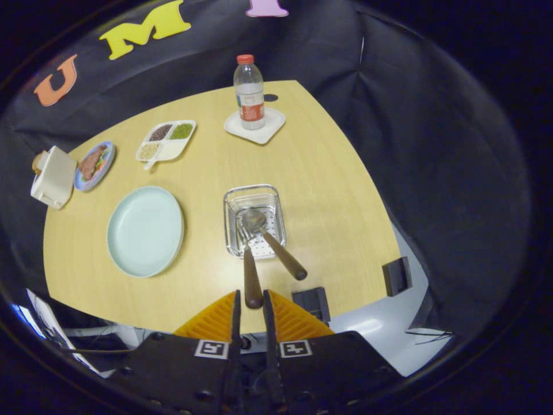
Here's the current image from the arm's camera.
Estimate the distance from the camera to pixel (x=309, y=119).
459 mm
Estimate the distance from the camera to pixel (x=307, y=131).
433 mm
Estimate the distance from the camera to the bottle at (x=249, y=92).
308 mm
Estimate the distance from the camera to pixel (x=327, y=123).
453 mm
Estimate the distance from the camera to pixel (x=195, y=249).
311 mm
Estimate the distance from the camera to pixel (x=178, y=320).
248 mm
